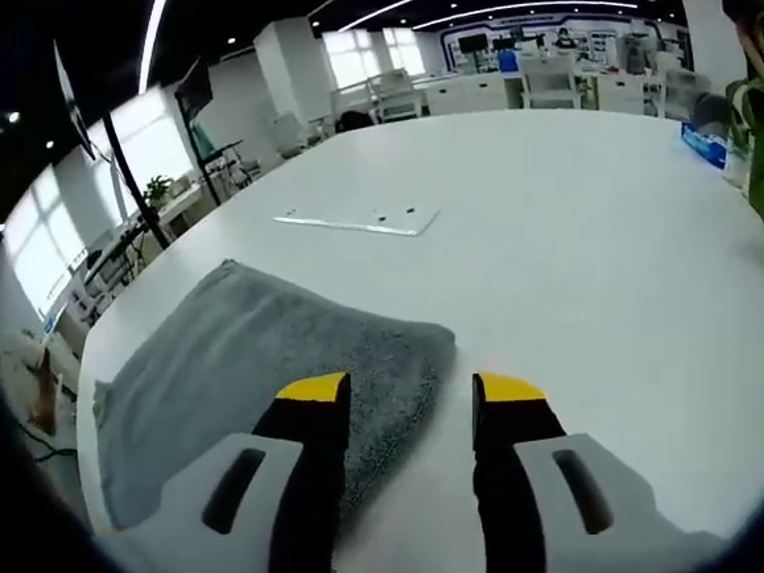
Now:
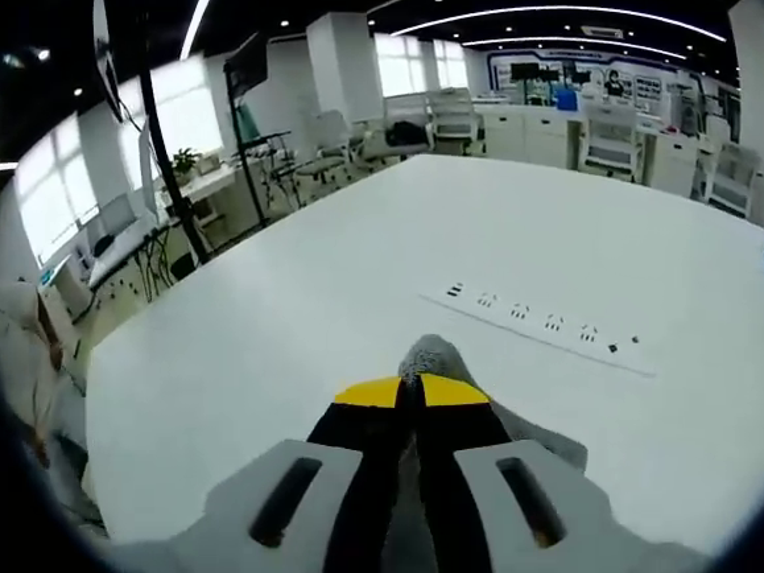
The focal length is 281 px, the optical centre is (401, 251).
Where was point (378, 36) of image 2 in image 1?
[325, 35]
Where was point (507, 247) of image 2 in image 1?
[347, 177]
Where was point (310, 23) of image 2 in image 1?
[256, 35]
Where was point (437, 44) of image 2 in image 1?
[387, 32]
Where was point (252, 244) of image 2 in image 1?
[196, 227]
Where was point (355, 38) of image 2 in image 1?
[301, 42]
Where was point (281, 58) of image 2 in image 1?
[236, 73]
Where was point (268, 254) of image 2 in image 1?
[202, 228]
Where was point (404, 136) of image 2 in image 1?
[351, 124]
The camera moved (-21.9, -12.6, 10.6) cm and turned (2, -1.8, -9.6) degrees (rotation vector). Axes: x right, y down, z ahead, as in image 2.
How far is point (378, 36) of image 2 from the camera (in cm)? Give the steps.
In image 1: (325, 35)
Lens distortion: too large to triangulate
Depth by eye: about 447.0 cm
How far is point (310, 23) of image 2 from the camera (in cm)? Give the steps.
In image 1: (256, 35)
Lens distortion: too large to triangulate
Depth by eye: about 326.4 cm
